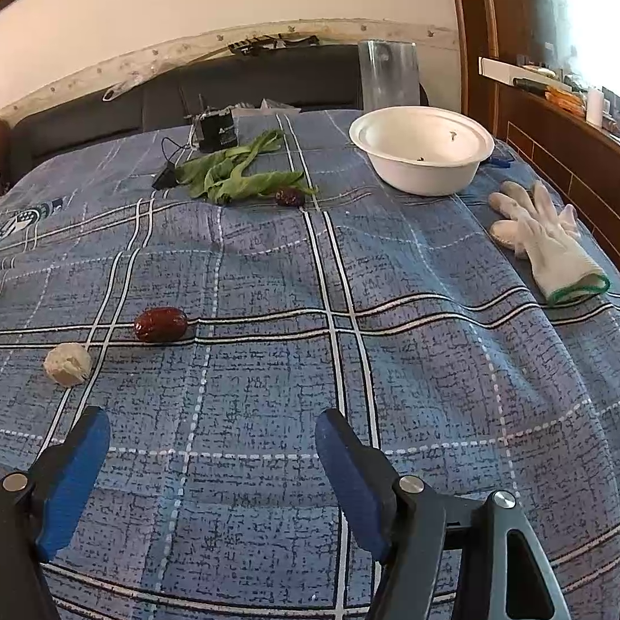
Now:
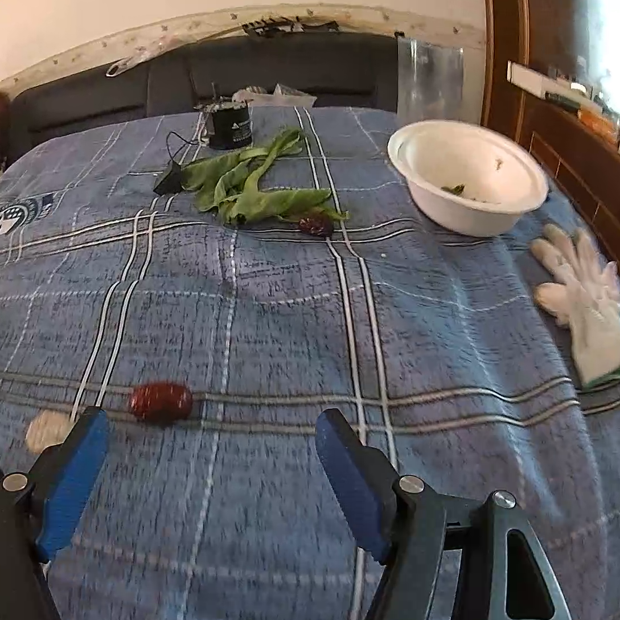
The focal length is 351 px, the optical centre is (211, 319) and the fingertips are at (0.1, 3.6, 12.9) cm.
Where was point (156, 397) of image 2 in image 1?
[156, 317]
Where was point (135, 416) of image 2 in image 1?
[140, 339]
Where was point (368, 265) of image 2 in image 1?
[331, 215]
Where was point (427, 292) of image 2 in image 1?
[385, 234]
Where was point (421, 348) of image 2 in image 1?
[378, 268]
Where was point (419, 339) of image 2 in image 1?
[376, 262]
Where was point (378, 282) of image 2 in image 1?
[339, 225]
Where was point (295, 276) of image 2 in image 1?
[270, 231]
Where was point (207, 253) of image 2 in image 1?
[198, 223]
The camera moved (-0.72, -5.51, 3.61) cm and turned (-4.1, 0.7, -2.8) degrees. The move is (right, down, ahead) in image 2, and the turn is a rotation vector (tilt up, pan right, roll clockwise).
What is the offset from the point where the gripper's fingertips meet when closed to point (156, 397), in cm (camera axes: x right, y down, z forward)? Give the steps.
Same point in image 1: (156, 317)
Lens distortion: small
With the camera's turn undone = (156, 317) rotated by (4.1, -0.7, 2.8) degrees = (152, 289)
Shift in y = 289 - 397 = -108 px
Pixels from centre = 289 - 319 = -30 px
Depth = (focal length * move down - pixels from centre * move ahead) / shift = (351 * (-5.51) - (-30) * 3.61) / (-108) = (-1934.01 - (-108.3)) / (-108) = -1825.71 / (-108) = 16.9 cm
Right of the camera ≈ -2.7 cm
Down from the camera ≈ 3.9 cm
Offset = (right, down, depth) - fingertips = (-2.7, 3.9, 16.9) - (0.1, 3.6, 12.9) = (-2.8, 0.3, 4.0) cm
Between the fingers? no
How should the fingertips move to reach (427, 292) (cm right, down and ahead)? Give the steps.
Same point in image 1: (385, 234)
Lens distortion: too large to triangulate
Depth ≈ 18.8 cm
Right of the camera ≈ 13.5 cm
Down from the camera ≈ -1.6 cm
Offset = (right, down, depth) - fingertips = (13.5, -1.6, 18.8) - (0.1, 3.6, 12.9) = (13.4, -5.2, 5.9) cm
Between the fingers? no
